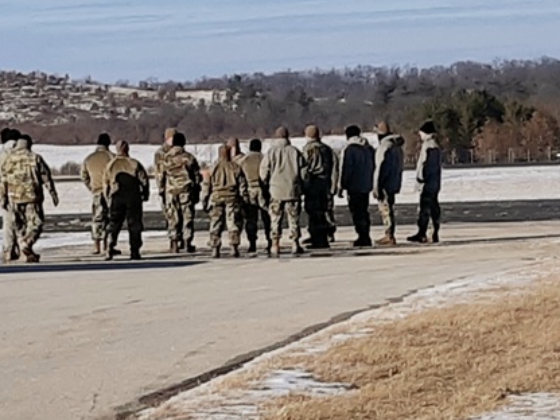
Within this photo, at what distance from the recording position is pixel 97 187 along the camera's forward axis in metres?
28.2

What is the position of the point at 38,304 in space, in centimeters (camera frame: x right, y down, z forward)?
(-206, 81, 1739)

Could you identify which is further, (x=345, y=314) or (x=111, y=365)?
(x=345, y=314)

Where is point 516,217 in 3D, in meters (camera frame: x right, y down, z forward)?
(4.64, 0.15, 40.67)

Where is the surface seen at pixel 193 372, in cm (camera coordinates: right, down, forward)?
(-50, 94, 1187)

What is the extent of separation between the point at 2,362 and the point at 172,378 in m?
1.54

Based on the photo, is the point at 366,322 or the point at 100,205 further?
the point at 100,205

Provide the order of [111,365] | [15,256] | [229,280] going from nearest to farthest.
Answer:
1. [111,365]
2. [229,280]
3. [15,256]

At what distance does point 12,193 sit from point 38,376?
49.2ft

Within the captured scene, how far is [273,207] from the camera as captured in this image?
27839 millimetres

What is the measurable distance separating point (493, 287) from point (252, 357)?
19.5ft

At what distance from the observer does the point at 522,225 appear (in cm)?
3661

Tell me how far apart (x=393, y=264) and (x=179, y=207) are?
6450 millimetres

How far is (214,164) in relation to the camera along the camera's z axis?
2882 centimetres

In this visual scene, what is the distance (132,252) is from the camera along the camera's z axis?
28.2 m

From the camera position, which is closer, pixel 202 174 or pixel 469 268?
pixel 469 268

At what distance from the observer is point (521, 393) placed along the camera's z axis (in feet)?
33.7

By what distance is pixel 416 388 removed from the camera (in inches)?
413

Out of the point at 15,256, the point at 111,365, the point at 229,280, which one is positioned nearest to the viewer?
the point at 111,365

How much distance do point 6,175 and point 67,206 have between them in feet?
102

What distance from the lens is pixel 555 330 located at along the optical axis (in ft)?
43.0

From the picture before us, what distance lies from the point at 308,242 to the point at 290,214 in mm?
2799

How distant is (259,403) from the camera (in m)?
10.2
